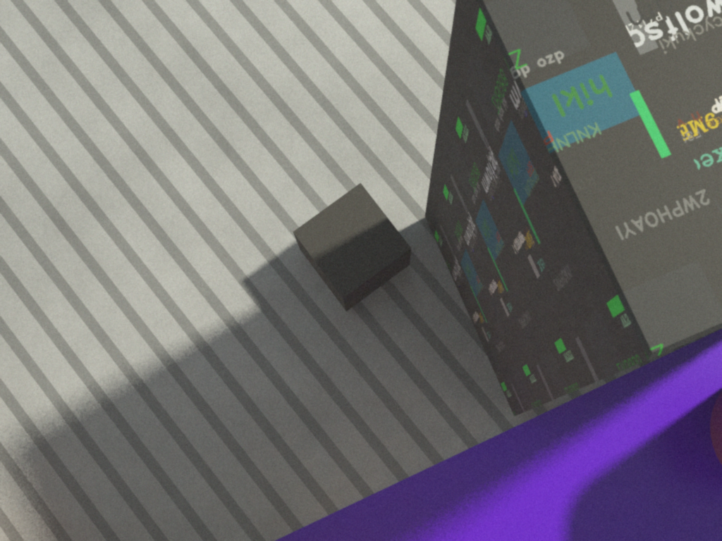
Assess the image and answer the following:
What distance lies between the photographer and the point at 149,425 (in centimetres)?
32.7

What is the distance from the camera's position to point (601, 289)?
0.166 metres

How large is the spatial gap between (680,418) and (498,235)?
0.129m

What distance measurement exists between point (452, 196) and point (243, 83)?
0.113 metres

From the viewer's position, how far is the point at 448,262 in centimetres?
32.8

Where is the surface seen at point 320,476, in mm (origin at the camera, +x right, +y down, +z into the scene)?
(-13, 66, 323)

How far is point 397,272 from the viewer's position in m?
0.333

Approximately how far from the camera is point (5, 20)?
1.170ft

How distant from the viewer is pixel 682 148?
0.532ft

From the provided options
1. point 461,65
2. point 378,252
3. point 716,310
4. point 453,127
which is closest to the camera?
point 716,310

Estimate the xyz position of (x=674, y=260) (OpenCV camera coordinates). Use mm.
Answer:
(49, -2, 159)

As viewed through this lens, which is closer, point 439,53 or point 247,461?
point 247,461

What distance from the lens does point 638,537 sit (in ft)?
1.036

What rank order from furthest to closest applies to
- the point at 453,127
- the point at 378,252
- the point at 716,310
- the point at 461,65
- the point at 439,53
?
the point at 439,53, the point at 378,252, the point at 453,127, the point at 461,65, the point at 716,310

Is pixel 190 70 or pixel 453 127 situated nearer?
pixel 453 127

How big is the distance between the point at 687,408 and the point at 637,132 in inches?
7.24

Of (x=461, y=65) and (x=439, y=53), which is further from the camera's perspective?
(x=439, y=53)

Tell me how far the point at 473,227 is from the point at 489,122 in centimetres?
6.5

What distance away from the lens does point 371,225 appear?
1.021 feet

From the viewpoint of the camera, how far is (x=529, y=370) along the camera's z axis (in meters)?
0.262

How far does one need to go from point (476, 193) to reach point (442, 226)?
0.240 ft

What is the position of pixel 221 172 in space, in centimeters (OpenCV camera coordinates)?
(-4.8, -3.4, 34.3)
